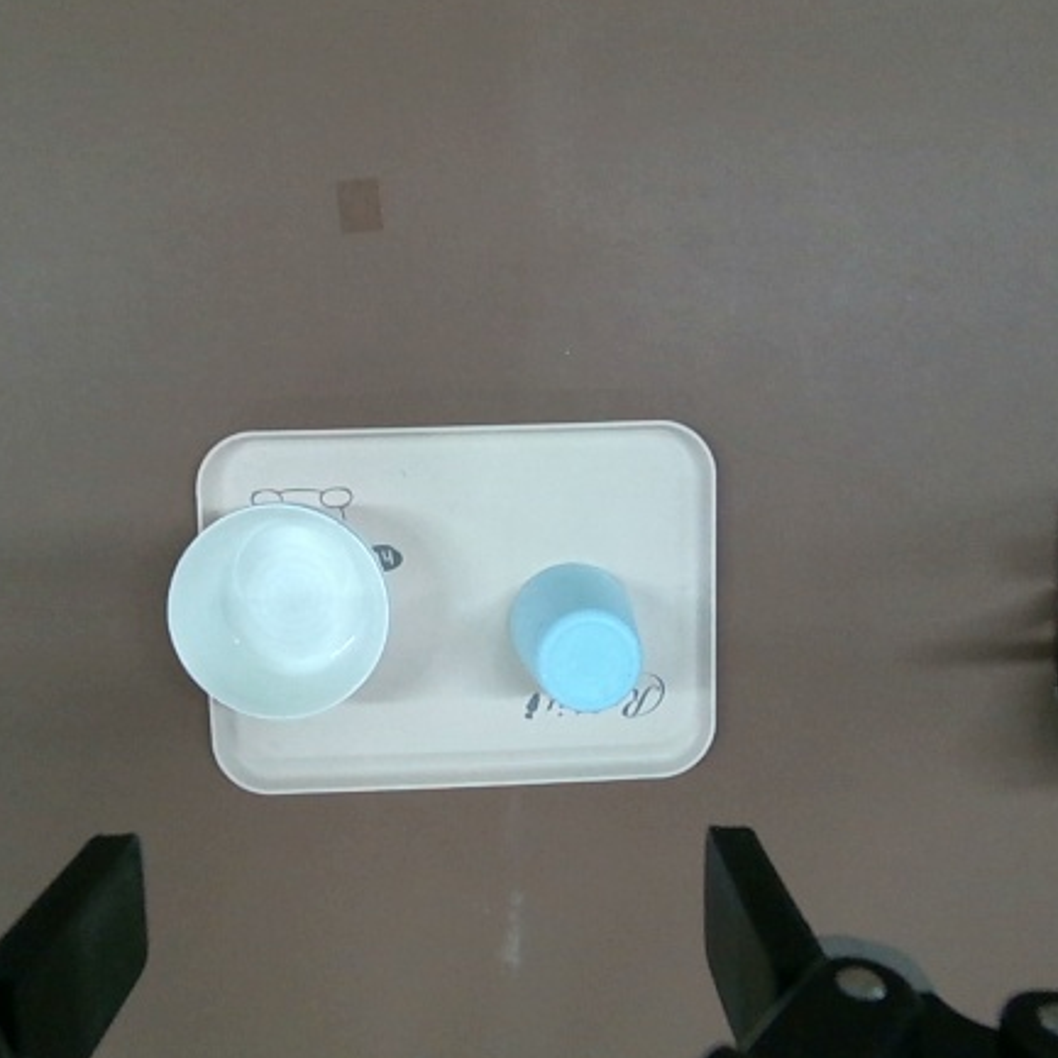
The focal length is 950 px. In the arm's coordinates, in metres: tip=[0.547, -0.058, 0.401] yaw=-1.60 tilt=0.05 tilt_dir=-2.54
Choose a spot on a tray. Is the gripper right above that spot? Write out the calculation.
Tray: at (467, 509)
Going straight down, the gripper lands at: (452, 507)
Error right in the picture ~ 0.009 m
Error up in the picture ~ -0.002 m
Picture right, in the arm's axes = (cos(yaw), sin(yaw)) = (cos(-1.60), sin(-1.60)) = (-0.029, -1.000)
Picture up, in the arm's axes = (-sin(yaw), cos(yaw)) = (1.000, -0.029)
Move = error right * picture right + error up * picture up = 0.009 * (-0.029, -1.000) + (-0.002) * (1.000, -0.029) = (-0.002, -0.009) m
New position = tip + move = (0.547, -0.058) + (-0.002, -0.009) = (0.545, -0.067) m
Length of the move = sqrt((-0.002)**2 + (-0.009)**2) = 0.009 m
Lined up (within 0.02 m)? 0.009 < 0.02, so yes
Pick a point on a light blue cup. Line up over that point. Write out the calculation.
Light blue cup: at (570, 619)
Going straight down, the gripper lands at: (452, 507)
Error right in the picture ~ 0.060 m
Error up in the picture ~ -0.046 m
Picture right, in the arm's axes = (cos(yaw), sin(yaw)) = (cos(-1.60), sin(-1.60)) = (-0.029, -1.000)
Picture up, in the arm's axes = (-sin(yaw), cos(yaw)) = (1.000, -0.029)
Move = error right * picture right + error up * picture up = 0.060 * (-0.029, -1.000) + (-0.046) * (1.000, -0.029) = (-0.048, -0.059) m
New position = tip + move = (0.547, -0.058) + (-0.048, -0.059) = (0.499, -0.117) m
Length of the move = sqrt((-0.048)**2 + (-0.059)**2) = 0.076 m
Lined up already (within 0.02 m)? 0.076 >= 0.02, so no
